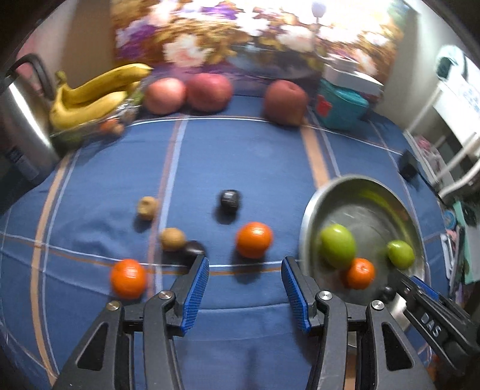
If a detector's box for the brown kiwi landed squarely on the orange seen at (254, 239), is the box displaced to the left or right of where it belongs?
A. right B. left
Answer: A. right
Would pushing the brown kiwi to the right, as seen from the camera, move it toward the orange seen at (254, 239)?
A. no B. yes
Answer: B. yes
